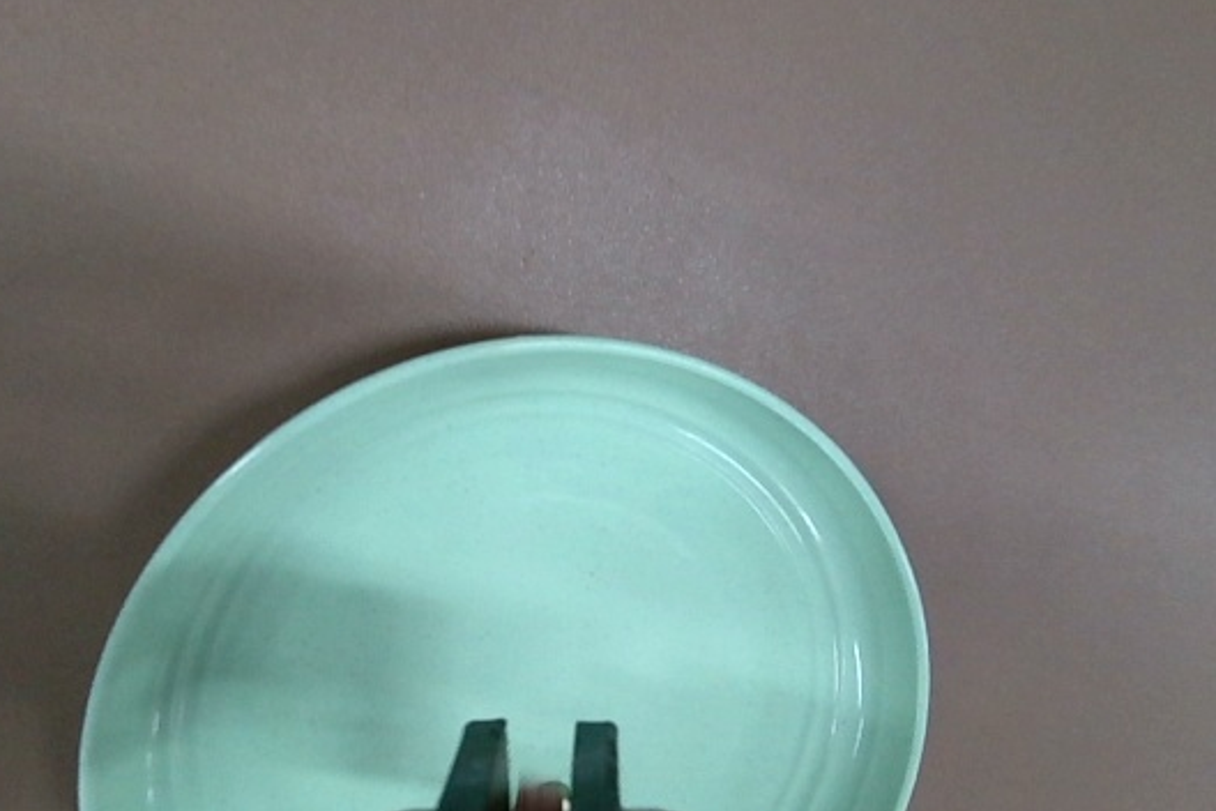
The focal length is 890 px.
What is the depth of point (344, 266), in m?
0.199
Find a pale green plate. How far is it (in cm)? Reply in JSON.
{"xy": [540, 533], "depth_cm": 21.8}
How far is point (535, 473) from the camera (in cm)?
21.4
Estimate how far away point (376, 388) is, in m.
0.177
